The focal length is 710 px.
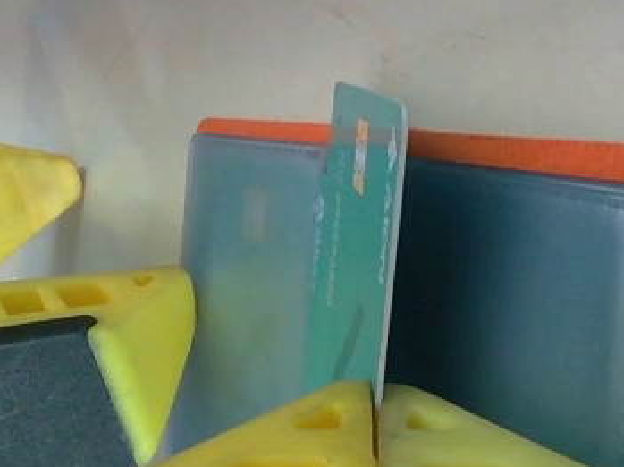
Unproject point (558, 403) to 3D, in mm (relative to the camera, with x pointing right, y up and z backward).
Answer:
(31, -21, -88)

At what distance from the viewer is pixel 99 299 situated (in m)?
0.15

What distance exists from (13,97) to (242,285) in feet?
0.68

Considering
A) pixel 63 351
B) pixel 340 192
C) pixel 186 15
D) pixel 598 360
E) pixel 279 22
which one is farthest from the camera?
pixel 186 15

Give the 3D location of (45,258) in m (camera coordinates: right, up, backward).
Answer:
(-0.102, -0.009, -0.279)

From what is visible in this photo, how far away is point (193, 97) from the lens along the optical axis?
18.4 cm

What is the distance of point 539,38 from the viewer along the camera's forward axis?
0.10 metres

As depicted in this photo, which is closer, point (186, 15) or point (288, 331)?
point (288, 331)

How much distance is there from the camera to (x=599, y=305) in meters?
0.08

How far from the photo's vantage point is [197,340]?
0.556 feet

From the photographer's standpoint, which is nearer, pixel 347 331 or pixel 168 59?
pixel 347 331

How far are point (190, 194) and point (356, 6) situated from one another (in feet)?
0.20

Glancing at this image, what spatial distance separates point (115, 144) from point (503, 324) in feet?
0.53

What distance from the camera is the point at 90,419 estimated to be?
139mm

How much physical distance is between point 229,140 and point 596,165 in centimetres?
8.6

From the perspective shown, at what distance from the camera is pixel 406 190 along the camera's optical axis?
0.11m

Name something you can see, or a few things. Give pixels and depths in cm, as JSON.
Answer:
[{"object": "card", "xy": [358, 242], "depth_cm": 9.9}]

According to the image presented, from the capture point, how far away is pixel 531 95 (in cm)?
10.3
